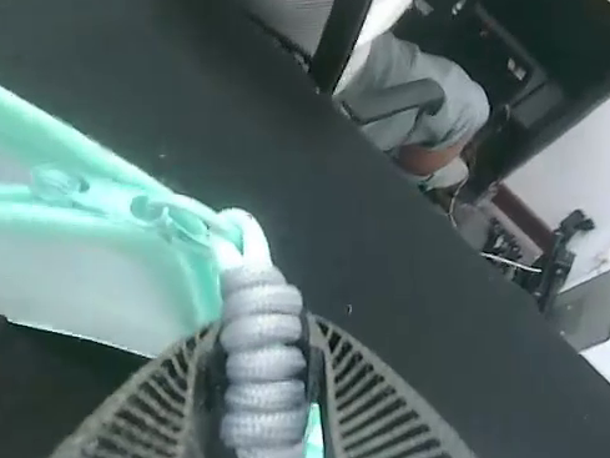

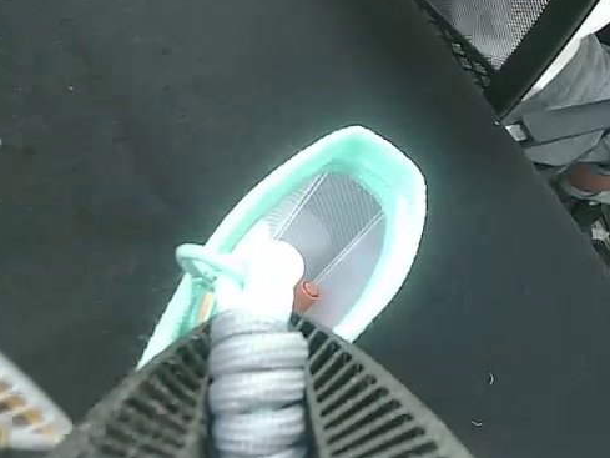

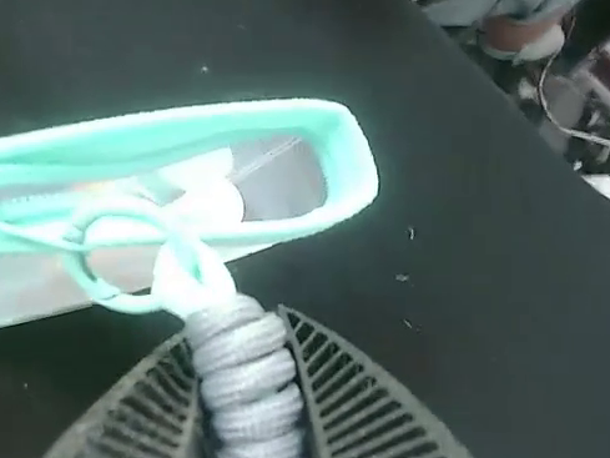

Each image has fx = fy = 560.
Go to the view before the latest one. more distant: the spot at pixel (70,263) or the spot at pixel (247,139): the spot at pixel (247,139)
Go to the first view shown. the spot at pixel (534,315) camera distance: 51.6 cm
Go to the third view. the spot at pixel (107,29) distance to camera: 37.2 cm
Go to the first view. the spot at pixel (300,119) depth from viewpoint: 50.7 cm
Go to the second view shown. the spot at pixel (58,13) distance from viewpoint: 38.5 cm
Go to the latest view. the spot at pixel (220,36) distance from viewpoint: 39.8 cm
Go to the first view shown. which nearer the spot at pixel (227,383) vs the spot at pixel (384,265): the spot at pixel (227,383)
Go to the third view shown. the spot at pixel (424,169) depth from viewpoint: 41.7 cm
